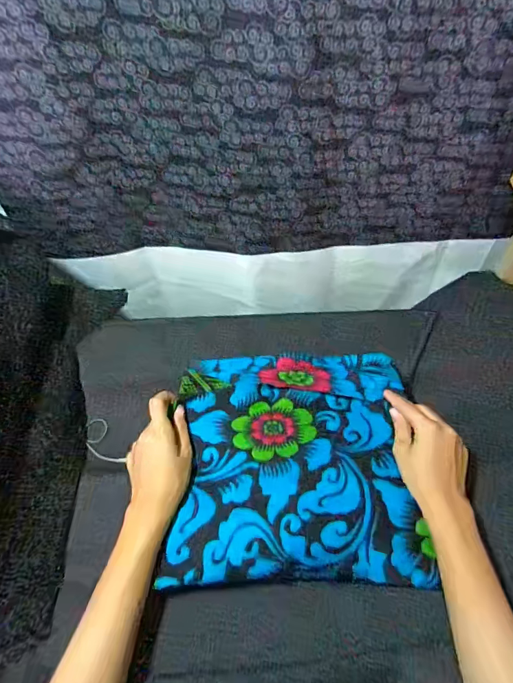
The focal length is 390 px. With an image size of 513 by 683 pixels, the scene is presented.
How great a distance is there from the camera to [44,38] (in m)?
0.48

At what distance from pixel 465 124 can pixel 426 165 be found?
71mm

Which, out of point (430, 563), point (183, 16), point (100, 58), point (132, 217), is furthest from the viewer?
point (132, 217)

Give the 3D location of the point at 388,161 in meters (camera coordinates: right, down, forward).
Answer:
(0.202, -0.277, 0.605)

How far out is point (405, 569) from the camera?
395mm

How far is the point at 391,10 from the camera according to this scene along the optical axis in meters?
0.45

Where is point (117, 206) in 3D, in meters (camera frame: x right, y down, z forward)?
(-0.241, -0.233, 0.680)

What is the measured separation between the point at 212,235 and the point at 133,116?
0.23 m

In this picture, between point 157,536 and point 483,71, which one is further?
point 483,71

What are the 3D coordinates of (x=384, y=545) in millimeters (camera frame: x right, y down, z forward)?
(133, 211, 408)

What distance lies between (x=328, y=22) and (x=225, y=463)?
528 mm

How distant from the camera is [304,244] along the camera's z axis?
0.73 m

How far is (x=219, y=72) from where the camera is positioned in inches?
19.86

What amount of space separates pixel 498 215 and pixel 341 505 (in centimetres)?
55.6

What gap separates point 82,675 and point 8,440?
0.26m

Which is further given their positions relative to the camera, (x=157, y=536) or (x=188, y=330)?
(x=188, y=330)

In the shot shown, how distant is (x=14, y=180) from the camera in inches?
24.32

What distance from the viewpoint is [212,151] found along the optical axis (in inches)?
23.28

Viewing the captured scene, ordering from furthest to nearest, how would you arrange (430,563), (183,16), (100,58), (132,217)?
(132,217) > (100,58) > (183,16) > (430,563)

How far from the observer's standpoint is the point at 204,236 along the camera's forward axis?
72.8cm

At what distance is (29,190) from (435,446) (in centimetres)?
69.2

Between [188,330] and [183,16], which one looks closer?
[183,16]

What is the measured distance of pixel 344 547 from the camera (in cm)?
40.1
